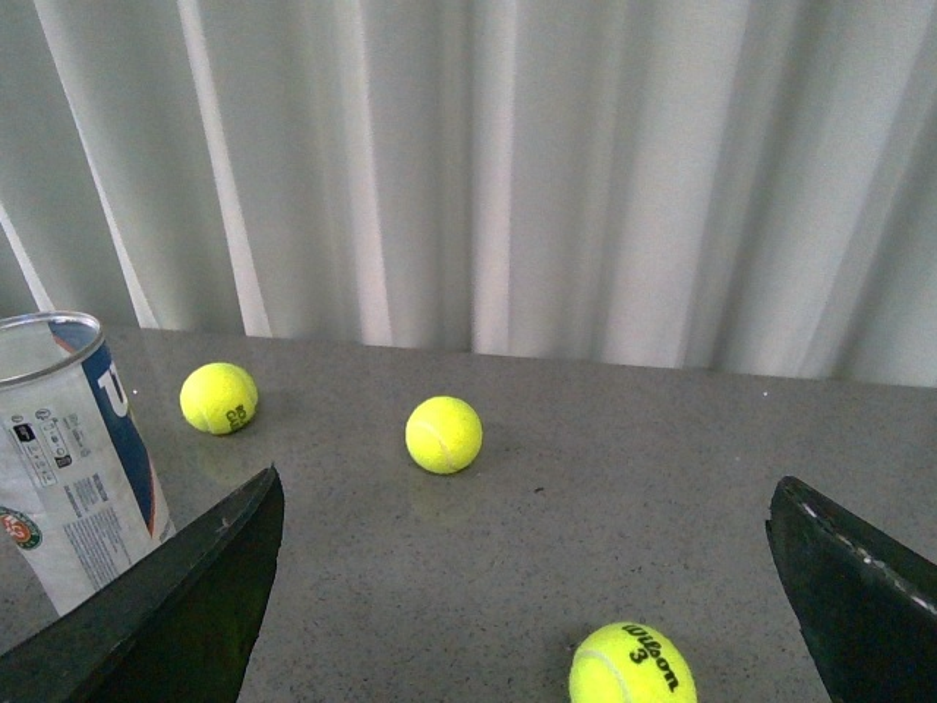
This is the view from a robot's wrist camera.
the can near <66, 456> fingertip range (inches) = 11.5
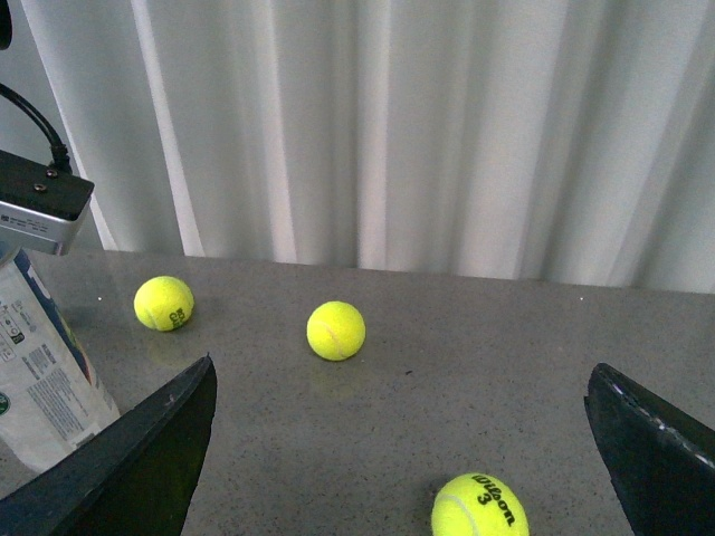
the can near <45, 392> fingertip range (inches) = 12.5
